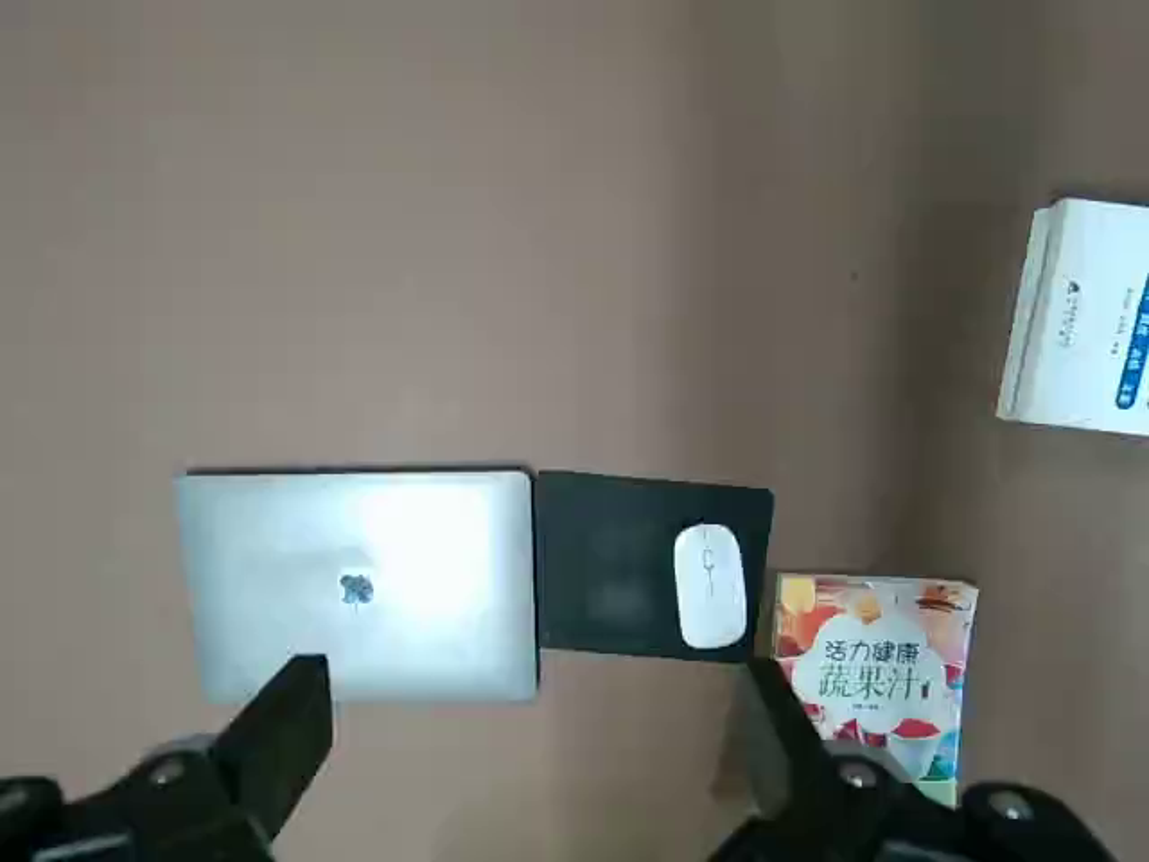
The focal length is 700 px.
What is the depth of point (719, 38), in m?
0.542
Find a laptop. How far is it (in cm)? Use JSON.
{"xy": [397, 575], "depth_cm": 60.9}
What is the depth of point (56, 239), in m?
0.568
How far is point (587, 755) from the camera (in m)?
0.649
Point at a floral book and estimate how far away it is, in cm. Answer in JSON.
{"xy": [871, 650], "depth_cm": 61.6}
